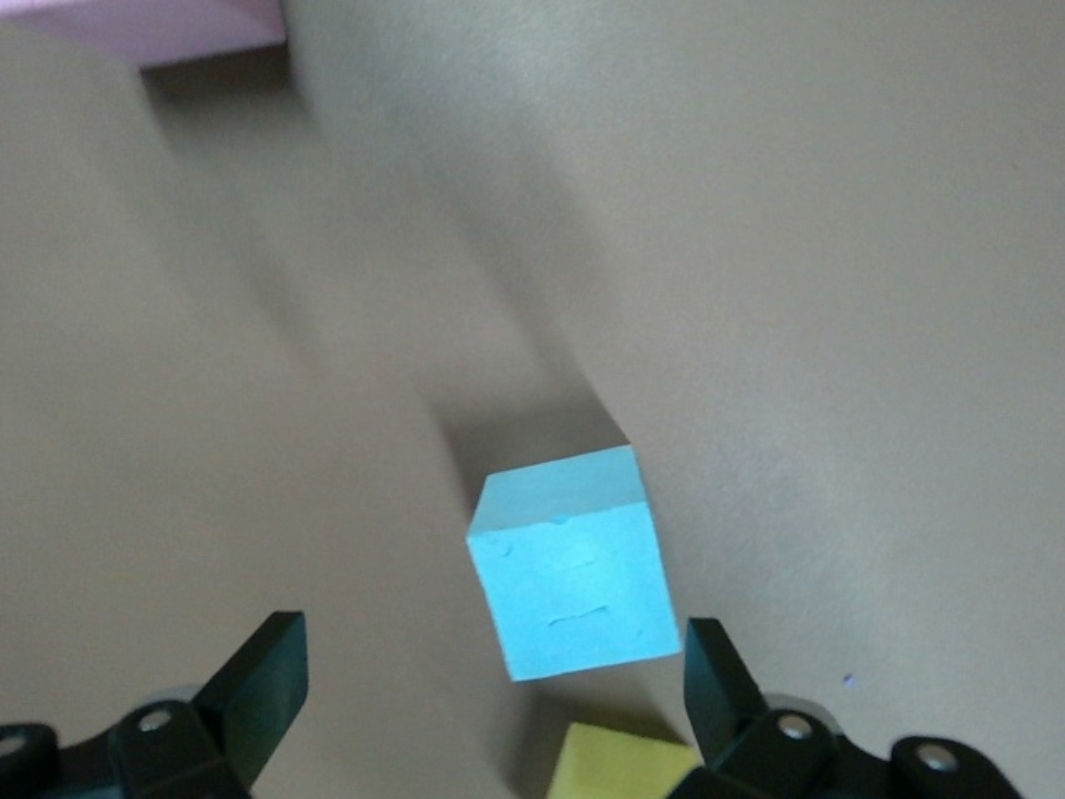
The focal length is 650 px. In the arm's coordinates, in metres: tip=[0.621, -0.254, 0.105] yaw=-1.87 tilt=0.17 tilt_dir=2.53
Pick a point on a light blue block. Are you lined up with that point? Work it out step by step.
Light blue block: at (566, 566)
Where the gripper would land: (514, 553)
Error right in the image: about 0.017 m
Error up in the image: about -0.004 m
Image right, in the arm's axes = (cos(yaw), sin(yaw)) = (cos(-1.87), sin(-1.87)) = (-0.295, -0.956)
Image up, in the arm's axes = (-sin(yaw), cos(yaw)) = (0.956, -0.295)
Move = error right * image right + error up * image up = 0.017 * (-0.295, -0.956) + (-0.004) * (0.956, -0.295) = (-0.009, -0.015) m
Target = tip + move = (0.621, -0.254) + (-0.009, -0.015) = (0.612, -0.269) m
Length of the move = sqrt((-0.009)^2 + (-0.015)^2) = 0.017 m
Lined up (within 0.02 m)? 0.017 < 0.02, so yes
